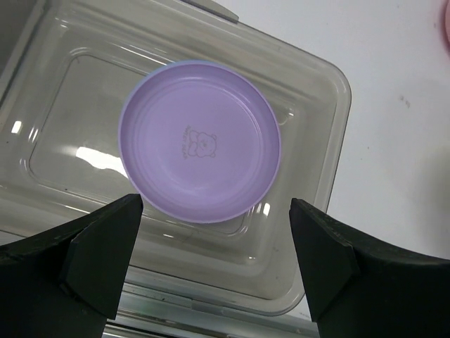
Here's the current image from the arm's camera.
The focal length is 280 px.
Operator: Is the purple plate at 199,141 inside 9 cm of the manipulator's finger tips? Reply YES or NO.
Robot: NO.
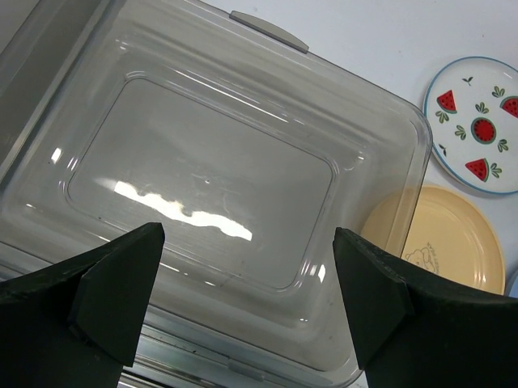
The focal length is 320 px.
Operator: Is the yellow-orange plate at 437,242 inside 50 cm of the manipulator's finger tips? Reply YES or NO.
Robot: YES.
